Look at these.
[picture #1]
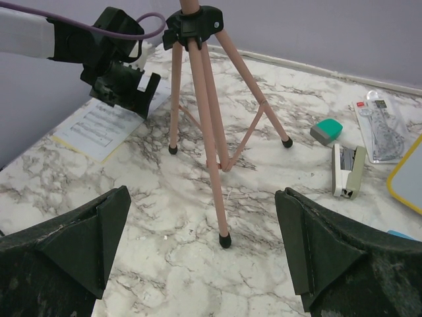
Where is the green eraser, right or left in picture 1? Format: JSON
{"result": "right"}
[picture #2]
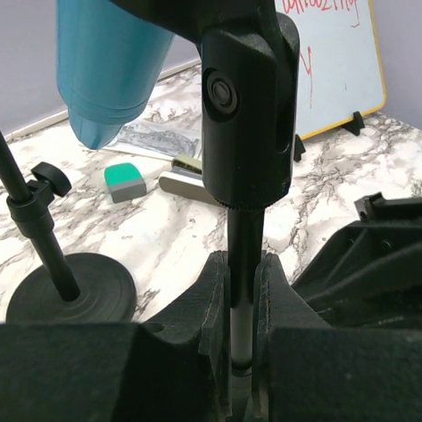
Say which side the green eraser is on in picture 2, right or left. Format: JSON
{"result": "left"}
